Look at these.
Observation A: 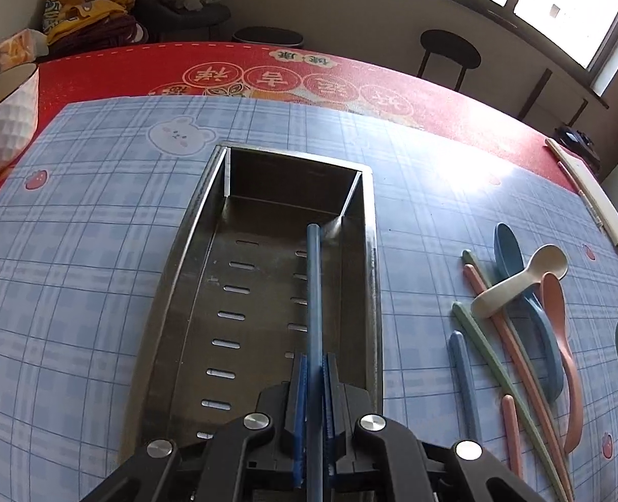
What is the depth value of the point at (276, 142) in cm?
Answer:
Looks like 25 cm.
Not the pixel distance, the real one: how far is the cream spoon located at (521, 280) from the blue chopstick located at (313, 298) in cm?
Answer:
Somewhere around 17 cm.
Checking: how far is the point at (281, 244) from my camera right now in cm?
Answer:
The point at (281, 244) sits about 19 cm away.
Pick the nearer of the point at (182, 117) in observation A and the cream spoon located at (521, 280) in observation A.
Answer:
The cream spoon located at (521, 280) in observation A, it seems.
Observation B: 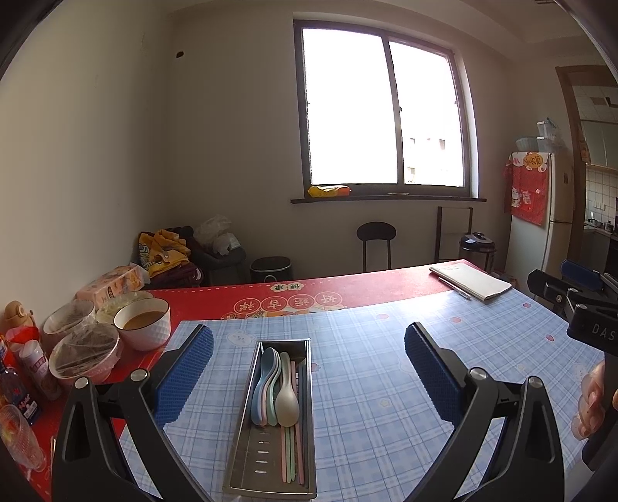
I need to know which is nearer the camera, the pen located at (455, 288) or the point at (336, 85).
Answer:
It looks like the pen located at (455, 288) is nearer.
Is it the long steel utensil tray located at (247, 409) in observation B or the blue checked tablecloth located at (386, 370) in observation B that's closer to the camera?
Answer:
That would be the long steel utensil tray.
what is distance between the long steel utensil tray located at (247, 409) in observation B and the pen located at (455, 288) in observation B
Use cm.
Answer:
That's roughly 62 cm.
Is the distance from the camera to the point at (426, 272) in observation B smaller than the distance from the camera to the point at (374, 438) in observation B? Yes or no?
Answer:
no
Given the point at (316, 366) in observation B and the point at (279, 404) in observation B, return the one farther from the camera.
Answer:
I'd go with the point at (316, 366) in observation B.
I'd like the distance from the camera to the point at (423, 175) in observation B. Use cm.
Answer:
Roughly 157 cm from the viewpoint.
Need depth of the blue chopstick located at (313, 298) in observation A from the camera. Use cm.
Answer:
I'd estimate 14 cm.
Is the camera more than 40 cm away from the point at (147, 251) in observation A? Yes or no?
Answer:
no
